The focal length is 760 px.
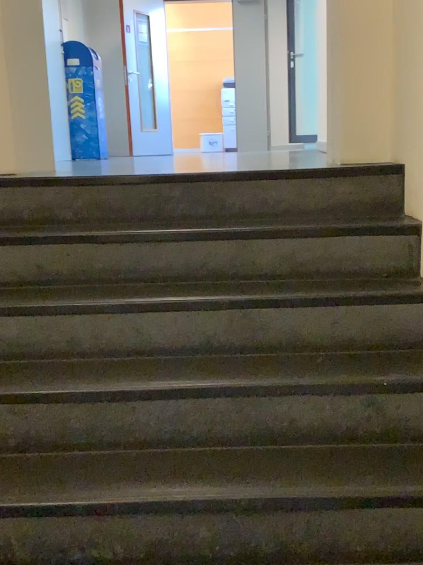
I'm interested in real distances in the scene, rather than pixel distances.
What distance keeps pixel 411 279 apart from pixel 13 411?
3.98 ft

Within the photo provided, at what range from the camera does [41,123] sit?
328cm

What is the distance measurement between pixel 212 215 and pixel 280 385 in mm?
823

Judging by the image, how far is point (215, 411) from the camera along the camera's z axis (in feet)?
6.26

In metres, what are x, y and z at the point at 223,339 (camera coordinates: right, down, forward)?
(0.03, 0.16, 2.16)

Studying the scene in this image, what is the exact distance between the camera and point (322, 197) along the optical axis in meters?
2.59

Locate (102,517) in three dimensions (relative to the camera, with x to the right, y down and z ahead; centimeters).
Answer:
(-25, 53, 171)

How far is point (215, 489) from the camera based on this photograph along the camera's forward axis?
5.62 ft

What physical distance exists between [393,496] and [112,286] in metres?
1.11

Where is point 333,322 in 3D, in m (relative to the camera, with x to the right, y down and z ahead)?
(0.35, 0.11, 2.14)

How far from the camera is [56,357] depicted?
2.13m

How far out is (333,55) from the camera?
9.42ft

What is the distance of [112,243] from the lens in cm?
246

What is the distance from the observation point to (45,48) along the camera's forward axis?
131 inches

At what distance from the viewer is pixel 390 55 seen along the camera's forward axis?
110 inches

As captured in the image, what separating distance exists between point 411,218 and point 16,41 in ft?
5.59

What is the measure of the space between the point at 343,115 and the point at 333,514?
1.70m
